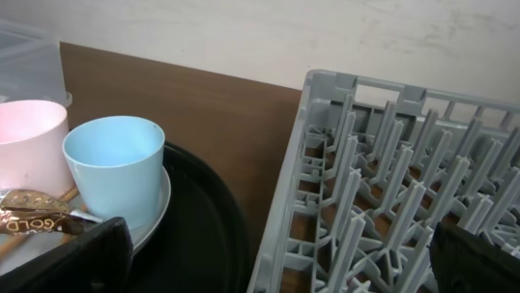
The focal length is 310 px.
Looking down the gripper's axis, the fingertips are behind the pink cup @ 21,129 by 19 cm.
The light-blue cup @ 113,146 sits 25 cm from the gripper's fingertips.
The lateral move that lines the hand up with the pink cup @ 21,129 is 24 cm left.
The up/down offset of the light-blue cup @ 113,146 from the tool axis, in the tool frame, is 7 cm down.
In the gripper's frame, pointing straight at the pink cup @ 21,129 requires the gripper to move down.
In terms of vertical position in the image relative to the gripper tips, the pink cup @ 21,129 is further up.
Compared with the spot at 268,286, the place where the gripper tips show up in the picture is higher.
